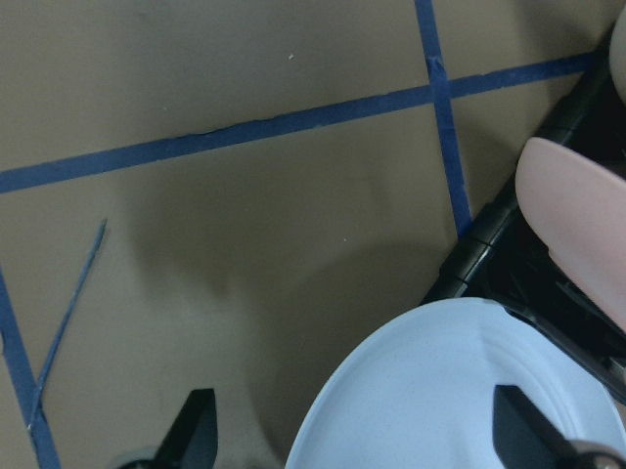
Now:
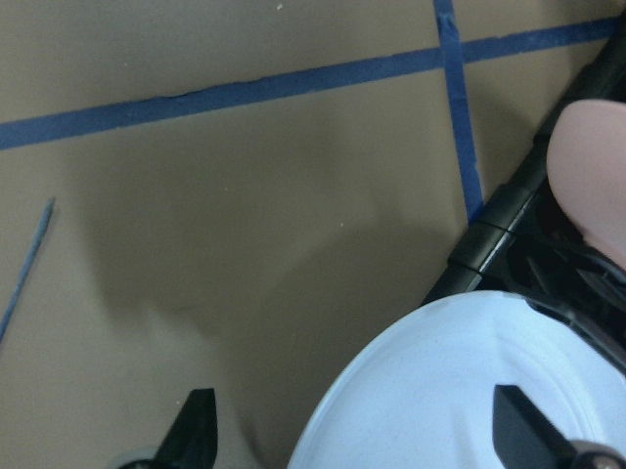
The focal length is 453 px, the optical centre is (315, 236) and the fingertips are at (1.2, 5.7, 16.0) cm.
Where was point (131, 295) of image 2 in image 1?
[168, 299]
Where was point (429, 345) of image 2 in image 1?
[420, 345]
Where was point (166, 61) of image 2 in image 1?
[197, 104]
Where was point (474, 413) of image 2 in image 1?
[464, 409]
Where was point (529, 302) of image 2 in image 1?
[506, 308]
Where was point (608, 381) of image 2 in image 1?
[585, 383]
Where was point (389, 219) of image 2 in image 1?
[387, 235]
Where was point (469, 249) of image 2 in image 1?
[457, 261]
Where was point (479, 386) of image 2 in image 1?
[467, 383]
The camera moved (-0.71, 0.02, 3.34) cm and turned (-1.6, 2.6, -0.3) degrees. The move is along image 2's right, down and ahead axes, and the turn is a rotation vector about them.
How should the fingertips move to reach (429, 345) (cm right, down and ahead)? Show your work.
In image 1: (420, 345)
Lens distortion: small
With the camera's turn undone = (420, 345) rotated by (1.6, -2.6, 0.3) degrees = (397, 331)
Parallax in x = 397 − 429 = -32 px
Pixels from centre = 397 − 315 = 82 px
Depth = (focal length × move right − pixels from centre × move ahead) ÷ parallax = (453 × (-0.71) − 82 × 3.34) ÷ (-32) = (-321.63 − 273.88) ÷ (-32) = -595.51 ÷ (-32) = 18.6 cm
Right of the camera = (x − centre x) × depth ÷ focal length = (429 − 315) × 18.6 ÷ 453 = 4.7 cm
Down from the camera = (y − centre y) × depth ÷ focal length = (345 − 236) × 18.6 ÷ 453 = 4.5 cm
From the fingertips = (right, down, depth) − fingertips = (4.7, 4.5, 18.6) − (1.2, 5.7, 16.0) = (3.5, -1.2, 2.6) cm
Is that point where the fingertips would close? no
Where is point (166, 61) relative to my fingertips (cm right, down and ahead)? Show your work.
In image 1: (197, 104)
Lens distortion: small
With the camera's turn undone = (197, 104) rotated by (1.6, -2.6, 0.3) degrees = (174, 88)
Parallax in y = 88 − 61 = 27 px
Pixels from centre = 88 − 236 = -148 px
Depth = (focal length × move down − pixels from centre × move ahead) ÷ parallax = (453 × 0.02 − (-148) × 3.34) ÷ 27 = (9.06 − (-494.32)) ÷ 27 = 503.38 ÷ 27 = 18.6 cm
Right of the camera = (x − centre x) × depth ÷ focal length = (166 − 315) × 18.6 ÷ 453 = -6.1 cm
Down from the camera = (y − centre y) × depth ÷ focal length = (61 − 236) × 18.6 ÷ 453 = -7.2 cm
From the fingertips = (right, down, depth) − fingertips = (-6.1, -7.2, 18.6) − (1.2, 5.7, 16.0) = (-7.3, -12.9, 2.6) cm
Is that point where the fingertips would close? no
